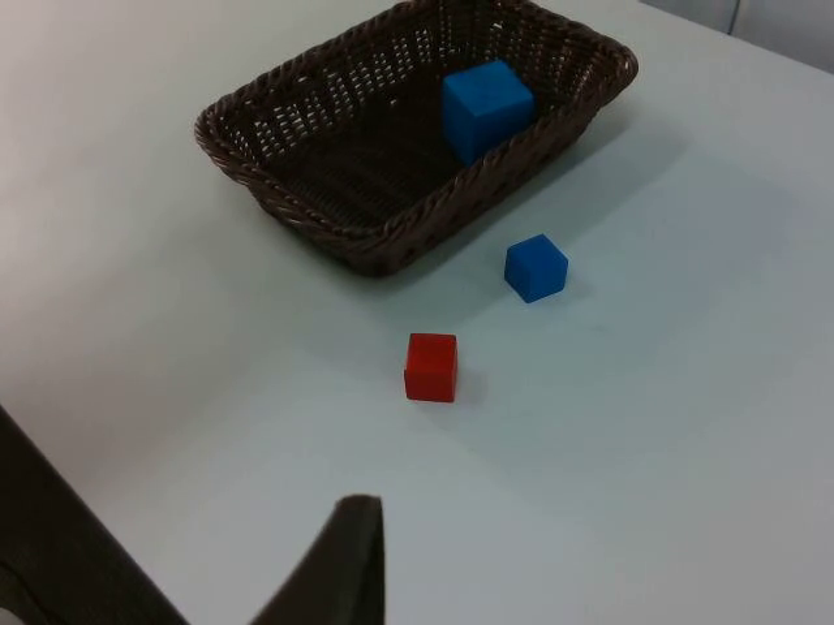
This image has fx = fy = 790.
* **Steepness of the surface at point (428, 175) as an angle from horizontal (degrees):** 1
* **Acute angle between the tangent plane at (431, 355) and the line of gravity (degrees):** 85
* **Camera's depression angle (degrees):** 48
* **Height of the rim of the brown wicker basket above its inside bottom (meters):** 0.058
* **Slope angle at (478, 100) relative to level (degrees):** 3
